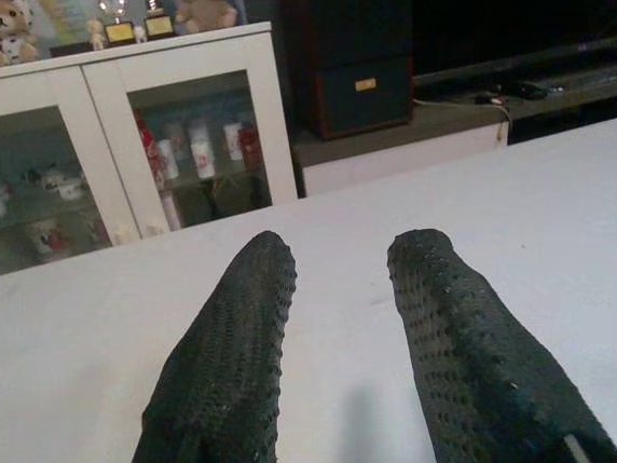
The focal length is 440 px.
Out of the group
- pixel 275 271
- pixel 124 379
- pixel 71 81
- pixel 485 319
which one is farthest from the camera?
pixel 71 81

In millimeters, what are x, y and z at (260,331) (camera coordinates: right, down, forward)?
(-7, 15, 68)

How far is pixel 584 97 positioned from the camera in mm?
1037

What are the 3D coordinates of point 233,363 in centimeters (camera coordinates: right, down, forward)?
(-1.1, 1.9, 6.3)

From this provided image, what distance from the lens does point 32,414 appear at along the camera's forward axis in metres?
0.258

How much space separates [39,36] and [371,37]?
698 mm

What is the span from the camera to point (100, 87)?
782 millimetres

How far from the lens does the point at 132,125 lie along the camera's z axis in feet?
2.694

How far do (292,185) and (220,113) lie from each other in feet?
0.693

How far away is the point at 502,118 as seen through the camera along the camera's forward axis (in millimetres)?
1006

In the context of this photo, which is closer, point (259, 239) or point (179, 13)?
point (259, 239)

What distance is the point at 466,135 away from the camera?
100.0cm

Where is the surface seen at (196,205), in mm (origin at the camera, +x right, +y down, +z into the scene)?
(-245, -57, 962)

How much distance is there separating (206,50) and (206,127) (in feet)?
0.518

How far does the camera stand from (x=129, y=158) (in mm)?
843

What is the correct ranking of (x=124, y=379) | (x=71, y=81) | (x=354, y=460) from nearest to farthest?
(x=354, y=460)
(x=124, y=379)
(x=71, y=81)

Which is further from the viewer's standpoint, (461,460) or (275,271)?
(275,271)

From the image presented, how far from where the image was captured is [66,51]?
0.923 meters

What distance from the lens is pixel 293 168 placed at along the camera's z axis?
0.984 m

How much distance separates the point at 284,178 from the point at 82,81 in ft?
1.377

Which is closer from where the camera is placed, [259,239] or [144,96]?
[259,239]

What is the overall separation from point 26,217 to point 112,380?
774 mm
